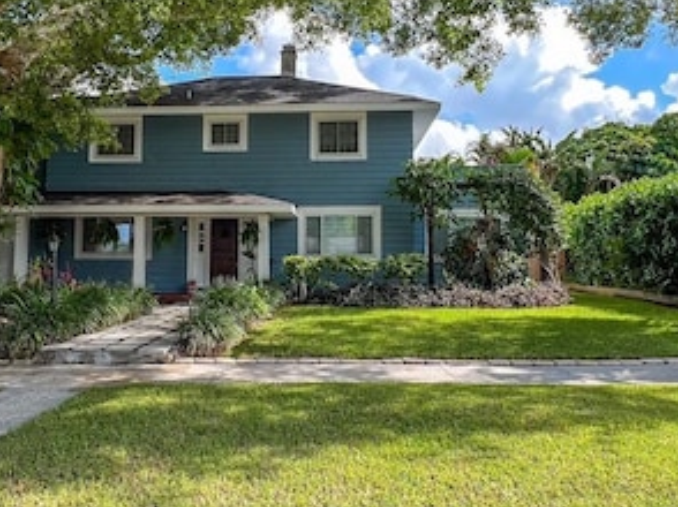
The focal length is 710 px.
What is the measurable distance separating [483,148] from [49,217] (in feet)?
59.1

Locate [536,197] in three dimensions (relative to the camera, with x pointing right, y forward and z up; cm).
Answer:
(437, 1643, 132)

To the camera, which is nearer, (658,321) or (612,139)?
(658,321)

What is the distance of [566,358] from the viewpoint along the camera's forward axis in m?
9.78

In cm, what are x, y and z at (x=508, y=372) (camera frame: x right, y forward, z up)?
(202, 897, -142)

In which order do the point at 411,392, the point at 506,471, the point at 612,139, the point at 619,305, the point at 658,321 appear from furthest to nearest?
the point at 612,139 > the point at 619,305 > the point at 658,321 > the point at 411,392 > the point at 506,471

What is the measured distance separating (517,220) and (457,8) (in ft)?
28.8

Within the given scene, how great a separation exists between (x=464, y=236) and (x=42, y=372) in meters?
10.3

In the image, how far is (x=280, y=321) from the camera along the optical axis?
12.7 meters

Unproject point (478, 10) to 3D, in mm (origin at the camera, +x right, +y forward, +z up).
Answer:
(1625, 8460, 2903)

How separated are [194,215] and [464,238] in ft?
21.2

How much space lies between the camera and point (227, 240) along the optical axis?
18.4m

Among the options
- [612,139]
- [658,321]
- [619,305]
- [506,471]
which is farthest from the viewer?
[612,139]

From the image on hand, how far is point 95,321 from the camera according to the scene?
11511 mm

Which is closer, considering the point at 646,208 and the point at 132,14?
the point at 132,14

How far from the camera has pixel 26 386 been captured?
26.2 feet

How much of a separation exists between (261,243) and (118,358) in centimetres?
870

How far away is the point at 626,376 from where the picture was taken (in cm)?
876

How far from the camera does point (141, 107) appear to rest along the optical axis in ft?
58.2

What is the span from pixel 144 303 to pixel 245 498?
33.5 feet

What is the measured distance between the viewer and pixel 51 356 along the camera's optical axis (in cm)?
958

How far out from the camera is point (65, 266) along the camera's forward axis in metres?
18.0

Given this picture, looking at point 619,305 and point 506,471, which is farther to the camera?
point 619,305
